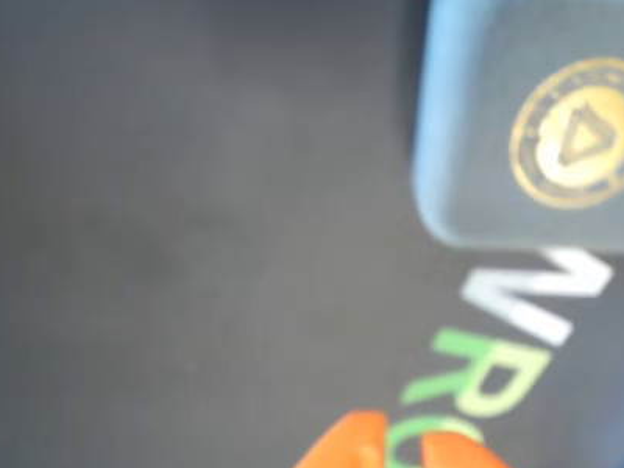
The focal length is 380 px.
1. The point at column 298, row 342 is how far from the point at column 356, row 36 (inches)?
5.2
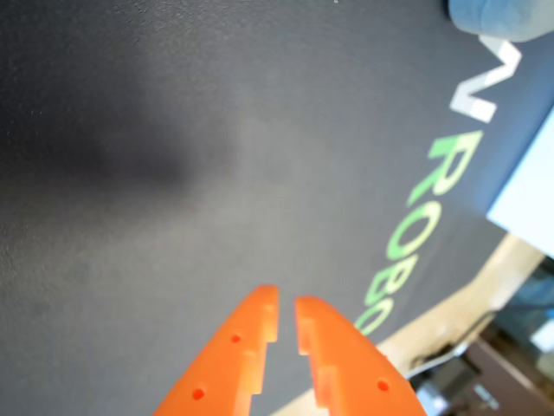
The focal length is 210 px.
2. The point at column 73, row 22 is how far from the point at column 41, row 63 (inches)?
0.8
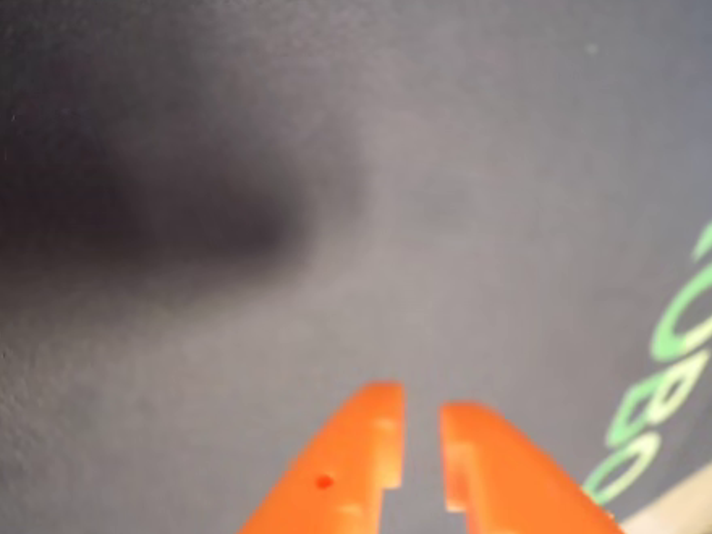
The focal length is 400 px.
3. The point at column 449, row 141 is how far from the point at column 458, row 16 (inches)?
1.6
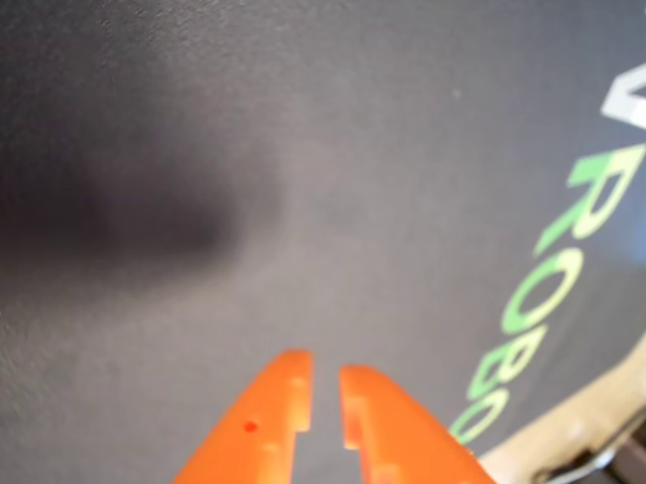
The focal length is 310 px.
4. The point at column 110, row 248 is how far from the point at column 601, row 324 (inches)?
24.6
